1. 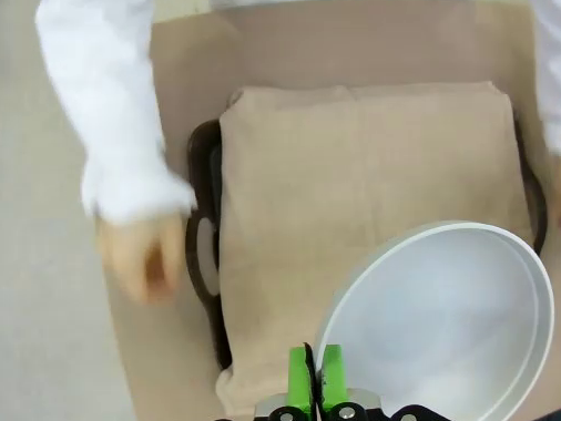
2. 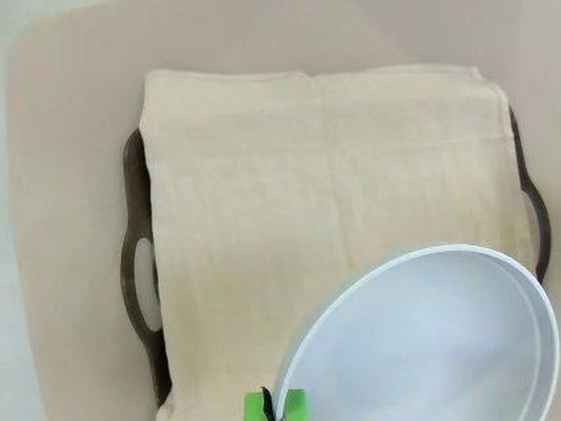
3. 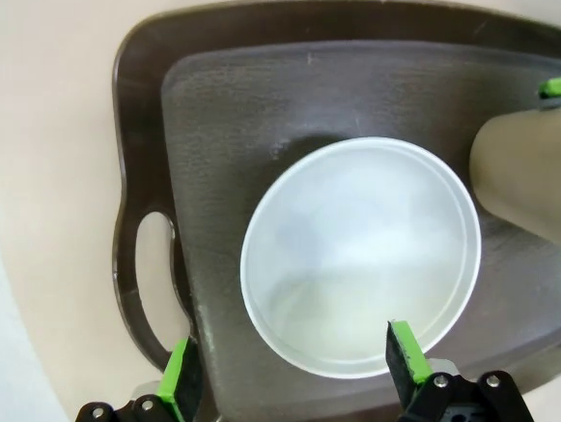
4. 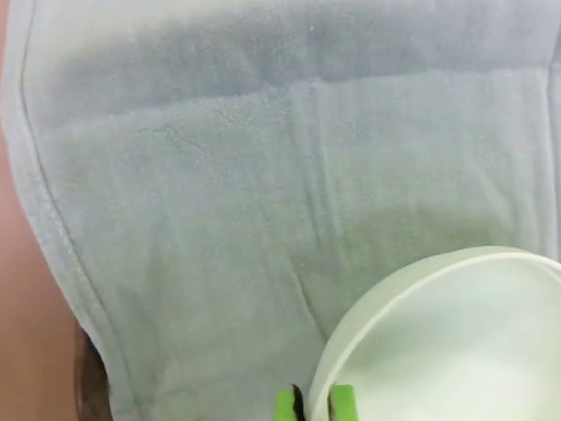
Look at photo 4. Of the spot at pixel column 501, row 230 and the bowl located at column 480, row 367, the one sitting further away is the spot at pixel column 501, row 230.
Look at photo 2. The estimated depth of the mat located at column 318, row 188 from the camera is 44.7 cm.
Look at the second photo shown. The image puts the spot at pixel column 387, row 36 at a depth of 50.0 cm.
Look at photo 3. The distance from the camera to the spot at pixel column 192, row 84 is 17.7 cm.
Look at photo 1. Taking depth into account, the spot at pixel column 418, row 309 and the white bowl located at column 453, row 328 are 2.3 cm apart.
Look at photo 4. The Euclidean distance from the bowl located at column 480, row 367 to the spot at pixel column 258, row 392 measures 8.7 cm.
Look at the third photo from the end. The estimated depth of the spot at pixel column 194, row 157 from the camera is 42.3 cm.
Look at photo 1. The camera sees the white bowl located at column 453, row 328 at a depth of 17.0 cm.
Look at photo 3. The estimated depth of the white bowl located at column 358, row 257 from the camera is 20.7 cm.
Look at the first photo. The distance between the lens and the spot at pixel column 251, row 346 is 41.9 cm.
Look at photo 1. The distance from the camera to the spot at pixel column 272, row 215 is 43.0 cm.
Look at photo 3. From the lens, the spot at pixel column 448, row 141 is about 20.8 cm away.
